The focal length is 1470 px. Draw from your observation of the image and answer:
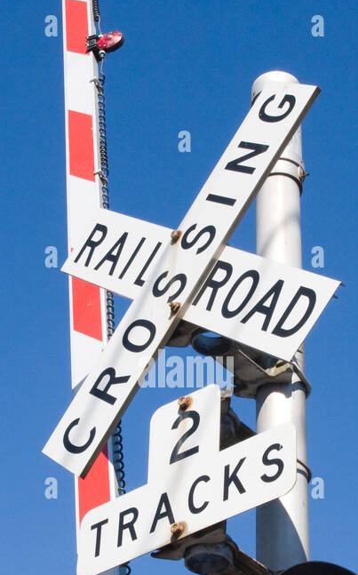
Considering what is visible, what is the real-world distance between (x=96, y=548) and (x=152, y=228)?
1194mm

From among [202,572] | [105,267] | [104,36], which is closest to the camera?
[202,572]

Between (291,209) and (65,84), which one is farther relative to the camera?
(65,84)

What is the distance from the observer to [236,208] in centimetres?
492

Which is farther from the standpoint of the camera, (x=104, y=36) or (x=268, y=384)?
(x=104, y=36)

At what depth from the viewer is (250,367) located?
4.69 m

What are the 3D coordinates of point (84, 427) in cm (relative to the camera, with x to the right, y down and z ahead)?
(-31, 46, 481)

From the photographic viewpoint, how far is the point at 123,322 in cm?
494

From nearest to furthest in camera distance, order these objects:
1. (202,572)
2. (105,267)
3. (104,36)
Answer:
1. (202,572)
2. (105,267)
3. (104,36)

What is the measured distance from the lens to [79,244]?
5.26 metres

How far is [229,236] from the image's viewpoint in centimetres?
490

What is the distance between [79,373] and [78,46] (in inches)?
62.0

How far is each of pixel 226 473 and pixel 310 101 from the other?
137 cm

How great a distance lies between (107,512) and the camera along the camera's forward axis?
15.0 feet

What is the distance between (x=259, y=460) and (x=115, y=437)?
1.52 metres

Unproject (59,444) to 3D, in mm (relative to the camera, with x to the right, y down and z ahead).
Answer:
(-394, 519, 4834)

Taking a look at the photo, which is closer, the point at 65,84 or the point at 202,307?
the point at 202,307

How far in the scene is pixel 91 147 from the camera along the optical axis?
6224 mm

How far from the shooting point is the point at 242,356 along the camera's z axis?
4681 millimetres

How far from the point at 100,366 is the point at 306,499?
33.1 inches

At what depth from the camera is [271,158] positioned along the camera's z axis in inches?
194

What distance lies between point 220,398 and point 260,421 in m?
0.21

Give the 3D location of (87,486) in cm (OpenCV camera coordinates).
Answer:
(-35, 75, 551)
